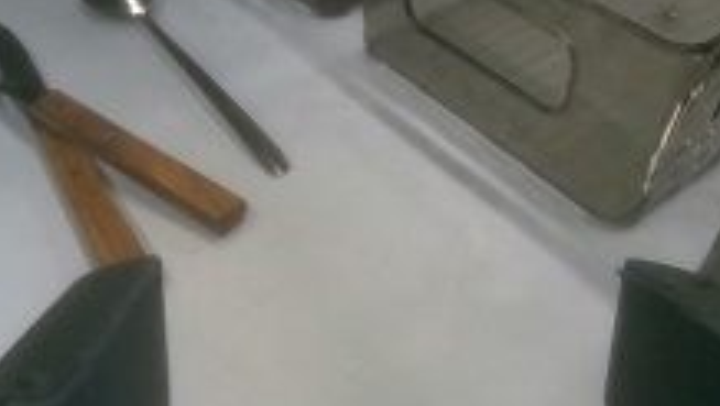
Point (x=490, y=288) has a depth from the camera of 245mm.
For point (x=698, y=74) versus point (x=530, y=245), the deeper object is point (x=530, y=245).
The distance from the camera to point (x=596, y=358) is 226mm.
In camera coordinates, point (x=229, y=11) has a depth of 365mm.
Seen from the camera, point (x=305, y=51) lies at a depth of 341mm.
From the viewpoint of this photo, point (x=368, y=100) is 315mm away.
